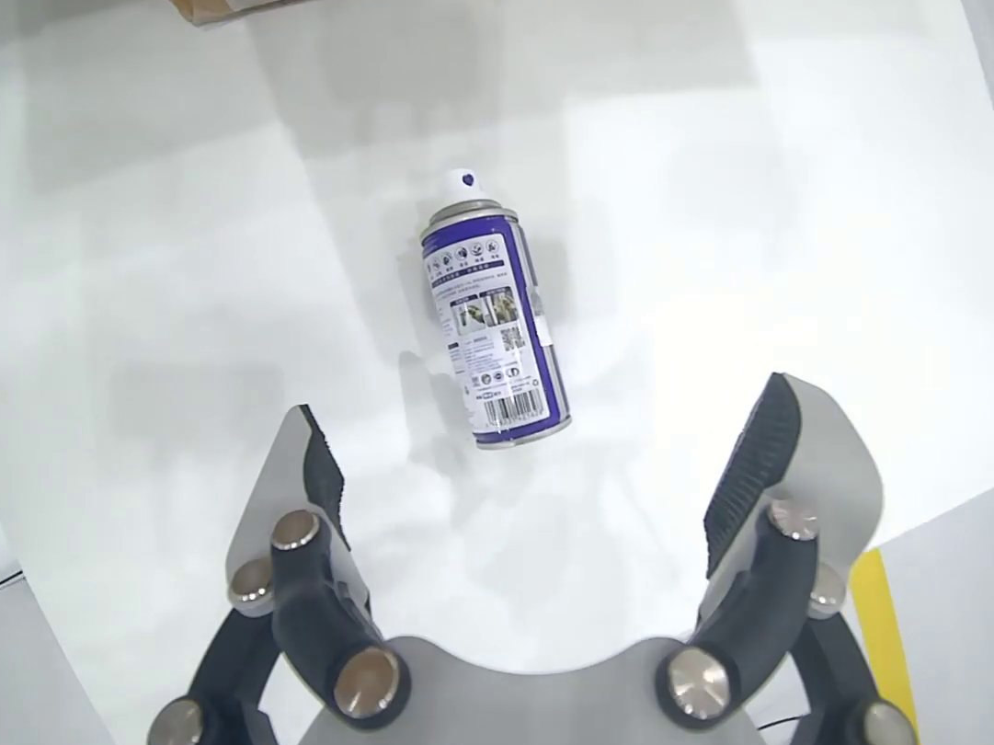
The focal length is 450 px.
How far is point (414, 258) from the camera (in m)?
0.21
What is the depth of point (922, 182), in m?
0.24
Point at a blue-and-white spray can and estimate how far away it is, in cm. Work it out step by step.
Location: (494, 326)
Edge pixels: (460, 200), (525, 441)
Size in pixels = √((525 − 460)² + (441 − 200)²) = 250 px
True size ≈ 9.8 cm
Distance from the camera = focal length × true size ÷ size in pixels = 450 × 9.8 ÷ 250 = 17.6 cm
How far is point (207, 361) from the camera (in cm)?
19.8
